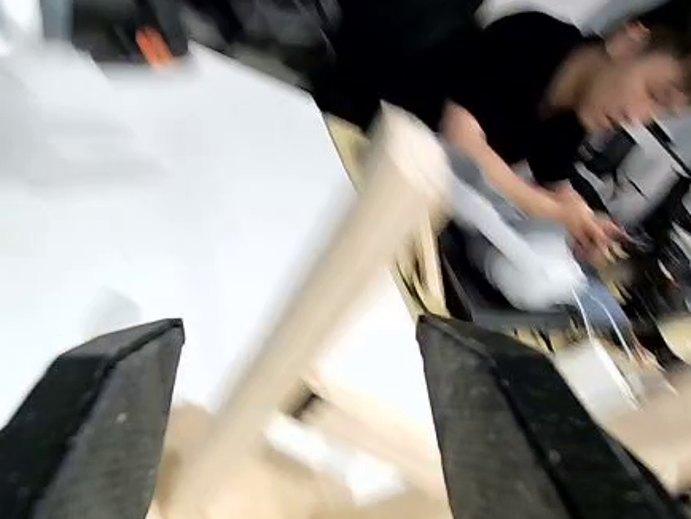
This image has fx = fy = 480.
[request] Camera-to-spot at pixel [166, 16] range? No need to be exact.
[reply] approximately 23 centimetres
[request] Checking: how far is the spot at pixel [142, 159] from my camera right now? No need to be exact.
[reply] approximately 38 centimetres
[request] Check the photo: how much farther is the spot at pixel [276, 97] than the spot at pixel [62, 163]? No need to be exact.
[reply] approximately 26 centimetres
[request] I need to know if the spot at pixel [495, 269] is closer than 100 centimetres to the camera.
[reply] yes
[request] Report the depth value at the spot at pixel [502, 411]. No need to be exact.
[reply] approximately 7 centimetres
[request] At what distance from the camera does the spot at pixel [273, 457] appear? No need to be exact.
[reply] approximately 30 centimetres
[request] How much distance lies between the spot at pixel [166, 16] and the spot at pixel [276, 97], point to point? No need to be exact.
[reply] approximately 37 centimetres
